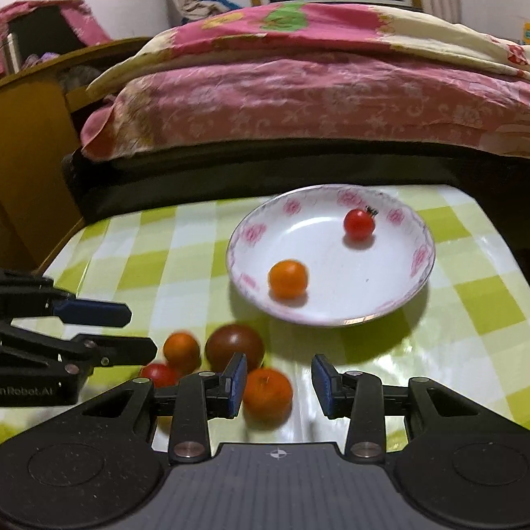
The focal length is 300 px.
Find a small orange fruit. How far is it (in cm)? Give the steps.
Position in the image: (288, 279)
Edge pixels: (268, 279), (308, 279)
Span in the image = 308 - 268 = 40 px
Physical span: about 3.3 cm
Distance from the camera = focal length * physical span / span in the image = 300 * 3.3 / 40 = 24.8 cm
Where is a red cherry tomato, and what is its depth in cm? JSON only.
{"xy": [160, 375], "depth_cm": 20.1}
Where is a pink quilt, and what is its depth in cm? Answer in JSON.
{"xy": [319, 102], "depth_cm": 30.2}
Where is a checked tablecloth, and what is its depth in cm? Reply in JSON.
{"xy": [482, 310], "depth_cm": 21.7}
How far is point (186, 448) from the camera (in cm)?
5.6
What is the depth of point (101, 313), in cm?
18.1
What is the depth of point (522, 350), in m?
0.182
